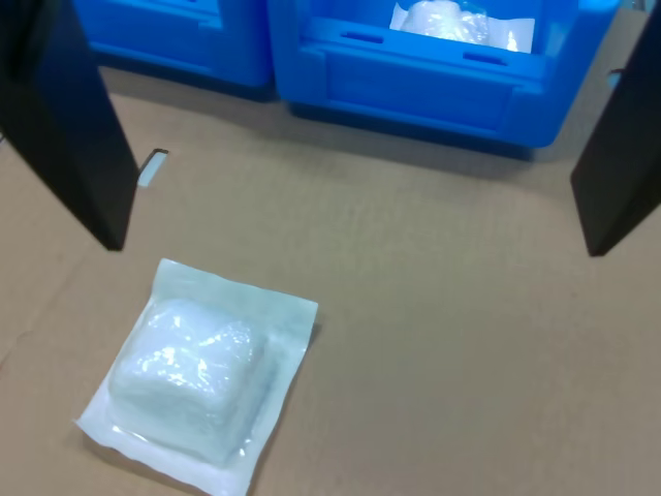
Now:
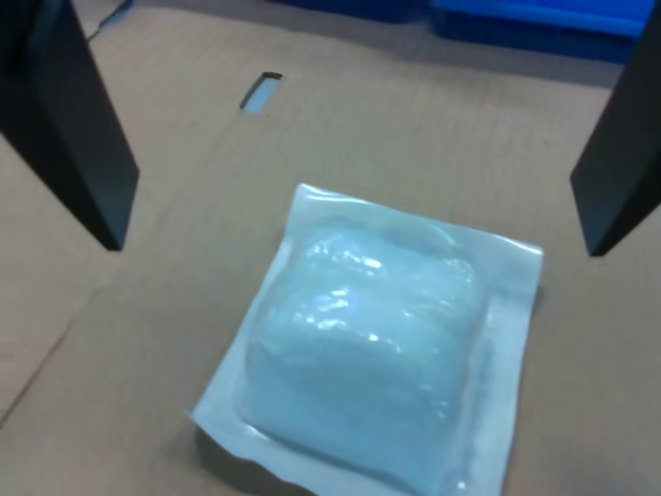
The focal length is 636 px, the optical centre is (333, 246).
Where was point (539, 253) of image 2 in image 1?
[316, 306]
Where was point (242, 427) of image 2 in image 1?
[110, 426]
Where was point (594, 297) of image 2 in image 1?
[352, 333]
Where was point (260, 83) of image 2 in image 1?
[152, 157]
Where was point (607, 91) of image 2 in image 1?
[408, 168]
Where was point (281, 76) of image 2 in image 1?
[168, 152]
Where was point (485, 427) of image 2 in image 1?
[260, 423]
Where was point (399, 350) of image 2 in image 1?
[195, 388]
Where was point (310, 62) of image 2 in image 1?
[191, 139]
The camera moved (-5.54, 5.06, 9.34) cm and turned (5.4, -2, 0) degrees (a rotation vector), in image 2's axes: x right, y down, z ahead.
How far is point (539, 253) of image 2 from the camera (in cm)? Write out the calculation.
Match in image 1: (316, 306)
Lens distortion: small
Corrected for the turn = (316, 306) rotated by (-5.4, 2, 0) degrees = (338, 367)
Parallax in x = 338 − 539 = -201 px
Pixels from centre = 338 − 333 = 5 px
Depth = (focal length × move right − pixels from centre × move ahead) / parallax = (636 × (-5.54) − 5 × 9.34) / (-201) = (-3523.44 − 46.7) / (-201) = -3570.14 / (-201) = 17.8 cm
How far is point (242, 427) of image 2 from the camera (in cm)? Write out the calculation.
Match in image 1: (110, 426)
Lens distortion: small
Corrected for the turn = (110, 426) rotated by (-5.4, 2, 0) degrees = (128, 490)
Parallax in x = 128 − 242 = -114 px
Pixels from centre = 128 − 333 = -205 px
Depth = (focal length × move right − pixels from centre × move ahead) / parallax = (636 × (-5.54) − (-205) × 9.34) / (-114) = (-3523.44 − (-1914.7)) / (-114) = -1608.74 / (-114) = 14.1 cm
